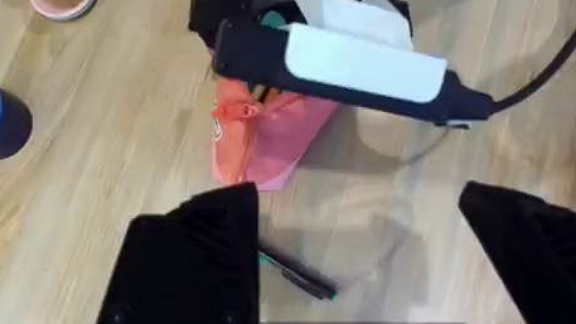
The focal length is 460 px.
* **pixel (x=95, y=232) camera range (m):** 0.471
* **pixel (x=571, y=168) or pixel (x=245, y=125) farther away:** pixel (x=571, y=168)
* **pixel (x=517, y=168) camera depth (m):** 0.482
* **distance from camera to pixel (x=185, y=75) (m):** 0.510
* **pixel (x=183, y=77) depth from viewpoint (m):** 0.509
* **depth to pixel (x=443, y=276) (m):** 0.459
